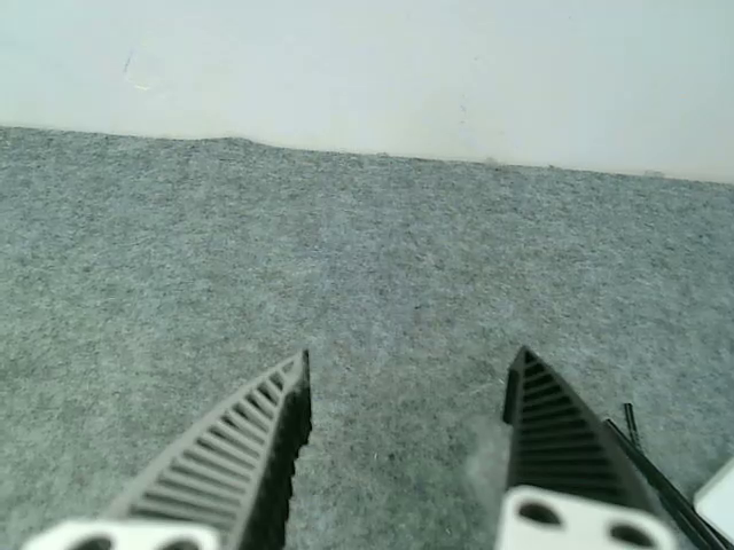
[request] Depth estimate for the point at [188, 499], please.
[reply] 7.7 centimeters
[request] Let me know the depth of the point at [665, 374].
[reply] 26.9 centimeters
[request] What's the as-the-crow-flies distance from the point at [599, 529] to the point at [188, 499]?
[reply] 6.0 centimeters
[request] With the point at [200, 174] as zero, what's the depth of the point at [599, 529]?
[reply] -27.1 centimeters
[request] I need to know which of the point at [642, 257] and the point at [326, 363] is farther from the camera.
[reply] the point at [642, 257]
